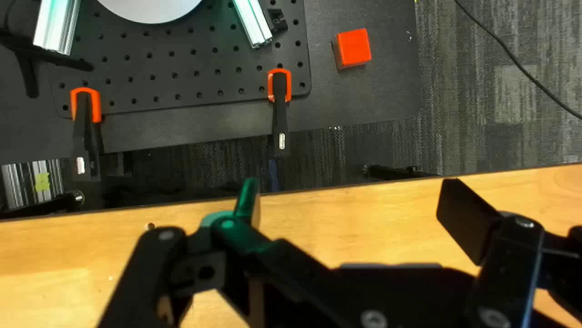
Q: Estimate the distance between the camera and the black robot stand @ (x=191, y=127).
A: 41.8 cm or so.
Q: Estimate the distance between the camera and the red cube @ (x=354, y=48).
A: 41.3 cm or so.
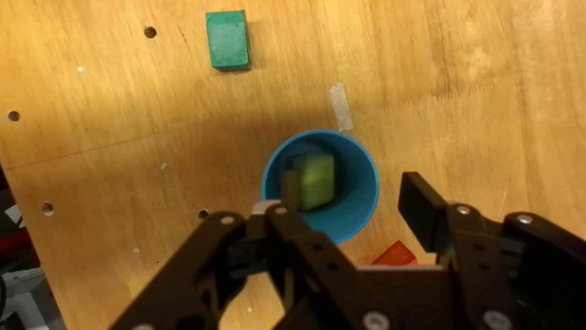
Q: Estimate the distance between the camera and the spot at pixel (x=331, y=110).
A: 29.2 cm or so.
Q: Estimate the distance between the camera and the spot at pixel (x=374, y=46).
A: 28.7 cm or so.
